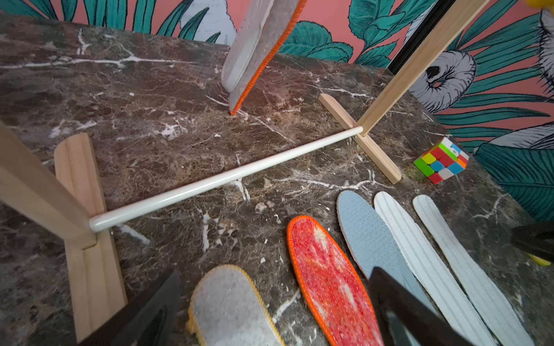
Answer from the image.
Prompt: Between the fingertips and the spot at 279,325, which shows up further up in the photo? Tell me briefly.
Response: In the photo, the fingertips appear further up.

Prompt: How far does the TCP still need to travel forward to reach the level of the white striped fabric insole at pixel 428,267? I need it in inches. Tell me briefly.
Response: 4.8 inches.

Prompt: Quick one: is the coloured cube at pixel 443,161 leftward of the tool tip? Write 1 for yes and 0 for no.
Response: 0

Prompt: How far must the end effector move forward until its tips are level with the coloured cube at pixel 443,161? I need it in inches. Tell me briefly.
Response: 10.7 inches.

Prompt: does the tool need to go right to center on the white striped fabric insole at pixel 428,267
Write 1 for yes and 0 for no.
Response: 1

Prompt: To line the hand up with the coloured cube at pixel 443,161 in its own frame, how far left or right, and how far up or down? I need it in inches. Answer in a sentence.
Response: Shift 12.8 inches right and 2.7 inches down.

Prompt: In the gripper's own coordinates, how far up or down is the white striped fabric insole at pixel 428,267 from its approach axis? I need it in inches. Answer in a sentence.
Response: Move the gripper 6.1 inches down.

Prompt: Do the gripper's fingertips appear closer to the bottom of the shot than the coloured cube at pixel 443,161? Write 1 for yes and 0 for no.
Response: 1.

